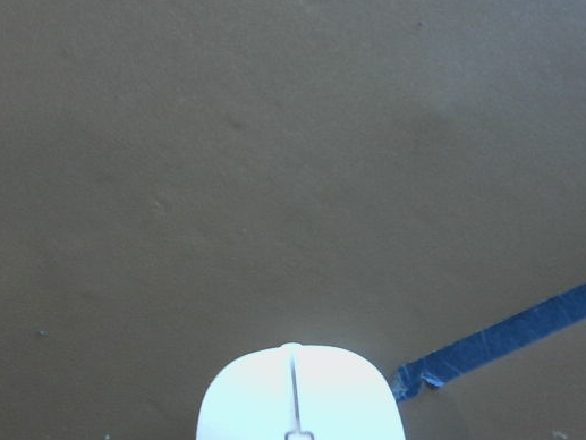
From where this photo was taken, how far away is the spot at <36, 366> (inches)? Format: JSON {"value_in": 6}
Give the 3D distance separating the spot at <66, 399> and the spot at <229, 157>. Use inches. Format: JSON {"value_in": 3}
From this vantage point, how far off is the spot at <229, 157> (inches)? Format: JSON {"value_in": 6}
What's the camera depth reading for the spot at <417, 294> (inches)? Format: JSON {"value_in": 6}
